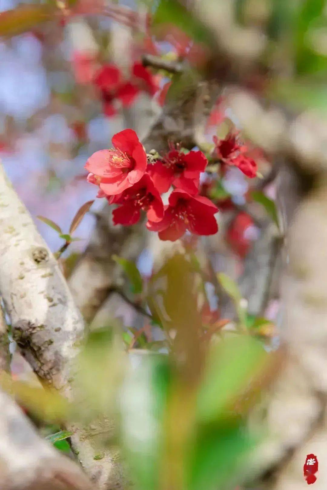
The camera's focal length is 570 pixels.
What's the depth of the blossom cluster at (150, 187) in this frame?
approximately 30.2 cm
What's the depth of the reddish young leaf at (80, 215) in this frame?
approximately 35.6 cm
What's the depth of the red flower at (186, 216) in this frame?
approximately 32.0 cm
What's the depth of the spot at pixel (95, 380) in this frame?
approximately 17.7 cm
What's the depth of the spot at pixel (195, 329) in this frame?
approximately 16.5 cm
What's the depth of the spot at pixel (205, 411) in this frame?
approximately 16.8 cm
